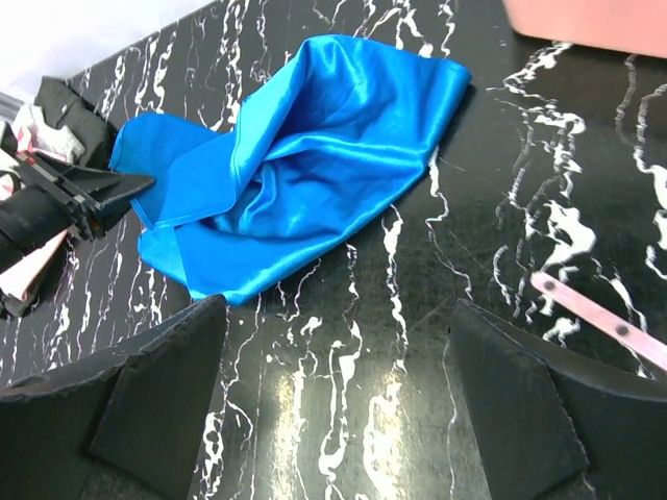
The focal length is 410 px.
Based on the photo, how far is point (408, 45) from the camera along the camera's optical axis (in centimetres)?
36.0

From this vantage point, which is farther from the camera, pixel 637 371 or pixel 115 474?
pixel 637 371

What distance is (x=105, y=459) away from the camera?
0.246ft

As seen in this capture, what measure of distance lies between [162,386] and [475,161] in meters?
0.276

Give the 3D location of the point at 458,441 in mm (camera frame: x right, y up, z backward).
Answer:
(82, -127, -275)

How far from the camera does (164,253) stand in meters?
0.453

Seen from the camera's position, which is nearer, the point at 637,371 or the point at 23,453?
the point at 23,453

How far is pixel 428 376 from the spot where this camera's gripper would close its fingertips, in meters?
0.174

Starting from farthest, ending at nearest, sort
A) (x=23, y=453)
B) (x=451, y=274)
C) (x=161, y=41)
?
1. (x=161, y=41)
2. (x=451, y=274)
3. (x=23, y=453)

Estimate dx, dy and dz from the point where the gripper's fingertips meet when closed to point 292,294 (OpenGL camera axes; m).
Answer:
(-0.039, -0.016, -0.220)

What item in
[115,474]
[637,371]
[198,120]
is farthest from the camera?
[198,120]

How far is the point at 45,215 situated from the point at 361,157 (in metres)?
0.329

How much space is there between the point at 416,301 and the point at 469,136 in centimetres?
13.4

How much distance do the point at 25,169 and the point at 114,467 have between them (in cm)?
45.3

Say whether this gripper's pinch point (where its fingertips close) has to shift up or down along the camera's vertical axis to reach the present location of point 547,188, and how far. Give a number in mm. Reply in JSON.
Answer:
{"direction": "up", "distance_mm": 65}

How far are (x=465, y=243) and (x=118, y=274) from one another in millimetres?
426

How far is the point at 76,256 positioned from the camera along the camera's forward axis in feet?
1.866

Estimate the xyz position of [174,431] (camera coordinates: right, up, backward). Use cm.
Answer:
(-4.3, -4.6, -10.6)

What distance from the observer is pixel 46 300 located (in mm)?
586

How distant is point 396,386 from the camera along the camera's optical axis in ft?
0.997

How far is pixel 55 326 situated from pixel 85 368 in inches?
23.19

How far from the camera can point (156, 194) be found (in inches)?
18.54

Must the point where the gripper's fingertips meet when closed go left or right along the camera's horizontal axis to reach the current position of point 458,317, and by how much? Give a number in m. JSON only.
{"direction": "right", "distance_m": 0.043}

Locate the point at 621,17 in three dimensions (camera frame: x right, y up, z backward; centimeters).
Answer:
(16.7, 14.0, -23.8)

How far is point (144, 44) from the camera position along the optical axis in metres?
0.594

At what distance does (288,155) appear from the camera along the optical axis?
0.389 metres

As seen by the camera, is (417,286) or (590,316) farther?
(417,286)
